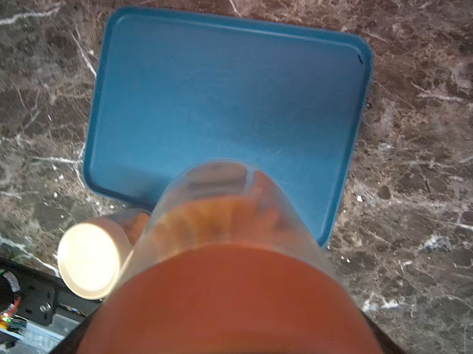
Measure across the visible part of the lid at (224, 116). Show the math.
Physical size ≈ 38.2 cm
Endpoints: (95, 90), (354, 143)
Size in the image = √((354 − 95)² + (143 − 90)²) = 264 px
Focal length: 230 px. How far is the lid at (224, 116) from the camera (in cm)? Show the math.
Distance = focal length × physical size / size in the image = 230 × 38.2 / 264 = 33.3 cm
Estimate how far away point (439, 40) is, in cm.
27.8
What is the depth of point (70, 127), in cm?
37.7
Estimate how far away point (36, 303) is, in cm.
38.9
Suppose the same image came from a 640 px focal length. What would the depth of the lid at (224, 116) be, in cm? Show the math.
Distance = focal length × physical size / size in the image = 640 × 38.2 / 264 = 92.6 cm
